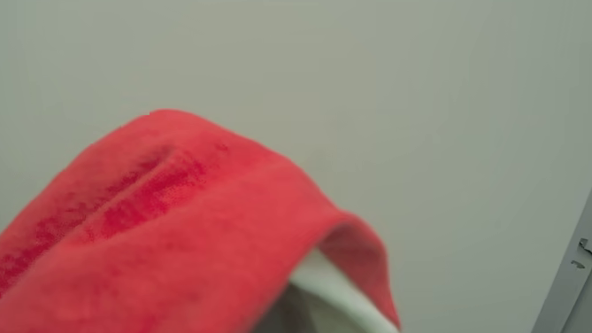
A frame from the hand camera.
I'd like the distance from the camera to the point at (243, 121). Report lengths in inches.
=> ~22.1 inches
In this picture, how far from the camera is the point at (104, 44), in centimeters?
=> ~54.4 centimeters
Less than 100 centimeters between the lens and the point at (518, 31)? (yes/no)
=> yes
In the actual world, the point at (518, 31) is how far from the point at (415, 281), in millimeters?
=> ~318 millimeters
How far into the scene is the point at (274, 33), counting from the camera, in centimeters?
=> ~53.2 centimeters
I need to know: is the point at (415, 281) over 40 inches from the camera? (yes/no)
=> no
